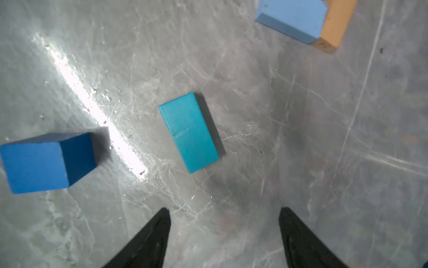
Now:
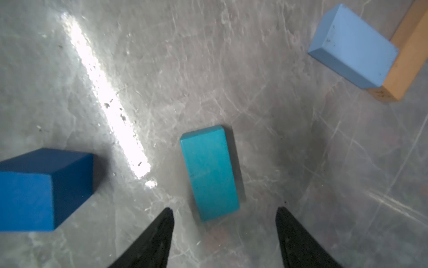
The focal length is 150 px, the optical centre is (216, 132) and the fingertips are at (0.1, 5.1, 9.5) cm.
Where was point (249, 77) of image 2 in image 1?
[209, 49]
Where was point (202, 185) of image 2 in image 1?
[183, 142]
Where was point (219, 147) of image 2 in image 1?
[192, 108]
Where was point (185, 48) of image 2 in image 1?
[151, 31]
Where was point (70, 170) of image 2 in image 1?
[74, 142]
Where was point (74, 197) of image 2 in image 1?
[81, 164]
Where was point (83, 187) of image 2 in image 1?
[87, 158]
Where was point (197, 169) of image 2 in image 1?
[177, 129]
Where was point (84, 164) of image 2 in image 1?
[84, 139]
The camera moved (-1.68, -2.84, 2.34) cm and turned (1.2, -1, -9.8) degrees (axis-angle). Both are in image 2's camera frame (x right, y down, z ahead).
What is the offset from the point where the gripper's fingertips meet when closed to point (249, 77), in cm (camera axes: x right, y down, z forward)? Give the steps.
In image 1: (209, 49)
Lens distortion: small
With the camera's turn undone = (209, 49) rotated by (-1.2, 1, 9.8) degrees = (225, 53)
Parallax in x = 225 − 249 = -24 px
Pixels from centre = 225 − 216 = 9 px
Depth = (focal length × move right − pixels from centre × move ahead) ÷ parallax = (150 × (-1.68) − 9 × 2.34) ÷ (-24) = (-252 − 21.06) ÷ (-24) = -273.06 ÷ (-24) = 11.4 cm
Right of the camera ≈ 2.5 cm
Down from the camera ≈ -3.8 cm
From the fingertips = (right, down, depth) − fingertips = (2.5, -3.8, 11.4) − (0.1, 5.1, 9.5) = (2.4, -8.9, 1.9) cm
Would the fingertips close on that exact spot? no
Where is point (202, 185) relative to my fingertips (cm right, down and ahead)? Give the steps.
In image 1: (183, 142)
Lens distortion: small
With the camera's turn undone = (183, 142) rotated by (-1.2, 1, 9.8) degrees = (184, 140)
Parallax in y = 140 − 185 = -45 px
Pixels from centre = 140 − 132 = 8 px
Depth = (focal length × move down − pixels from centre × move ahead) ÷ parallax = (150 × (-2.84) − 8 × 2.34) ÷ (-45) = (-426 − 18.72) ÷ (-45) = -444.72 ÷ (-45) = 9.9 cm
Right of the camera ≈ -0.9 cm
Down from the camera ≈ 3.3 cm
From the fingertips = (right, down, depth) − fingertips = (-0.9, 3.3, 9.9) − (0.1, 5.1, 9.5) = (-1.0, -1.8, 0.4) cm
Would the fingertips close on that exact spot? maybe
